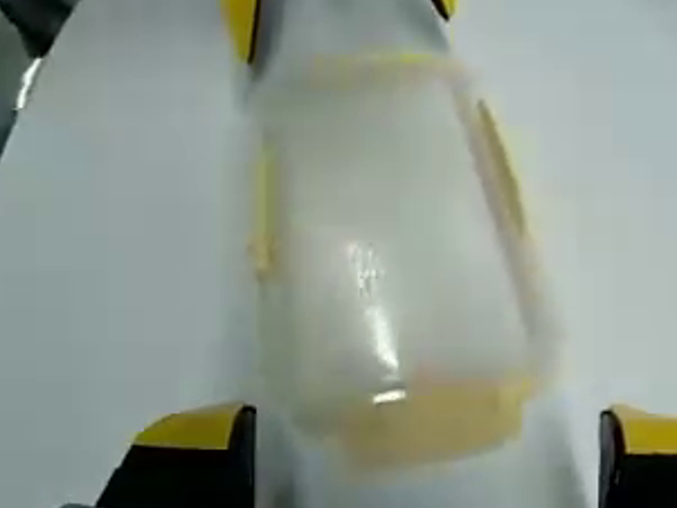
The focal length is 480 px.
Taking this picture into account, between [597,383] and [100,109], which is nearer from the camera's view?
[597,383]

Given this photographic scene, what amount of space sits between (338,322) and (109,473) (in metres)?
0.11

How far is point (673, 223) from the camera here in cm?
18.6

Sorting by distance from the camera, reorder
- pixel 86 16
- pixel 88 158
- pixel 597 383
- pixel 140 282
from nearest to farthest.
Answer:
pixel 597 383 < pixel 140 282 < pixel 88 158 < pixel 86 16

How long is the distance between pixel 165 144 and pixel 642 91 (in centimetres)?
27.5

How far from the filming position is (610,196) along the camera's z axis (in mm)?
196

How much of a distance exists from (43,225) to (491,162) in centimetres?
23.3

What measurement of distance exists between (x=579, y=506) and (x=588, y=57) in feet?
0.82

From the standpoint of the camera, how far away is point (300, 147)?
8.92 inches

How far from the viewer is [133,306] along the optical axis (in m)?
0.20

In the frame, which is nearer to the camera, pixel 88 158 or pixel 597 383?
pixel 597 383

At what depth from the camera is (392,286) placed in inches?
7.34

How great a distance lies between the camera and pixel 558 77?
0.24m

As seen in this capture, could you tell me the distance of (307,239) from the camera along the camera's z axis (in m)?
0.20

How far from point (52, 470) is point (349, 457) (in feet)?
0.42

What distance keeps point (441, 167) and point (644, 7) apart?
0.799 ft

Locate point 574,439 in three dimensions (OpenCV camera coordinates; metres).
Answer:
(0.083, 0.070, 0.150)

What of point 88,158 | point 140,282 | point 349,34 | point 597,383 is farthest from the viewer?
point 349,34

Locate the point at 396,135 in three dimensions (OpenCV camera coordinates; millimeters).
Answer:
(28, -57, 224)

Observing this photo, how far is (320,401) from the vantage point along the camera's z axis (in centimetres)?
16.8

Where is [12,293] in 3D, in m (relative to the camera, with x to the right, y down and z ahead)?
(-0.170, 0.025, 0.204)

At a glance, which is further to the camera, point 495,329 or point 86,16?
point 86,16

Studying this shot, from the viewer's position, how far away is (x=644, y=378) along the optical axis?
0.510 feet
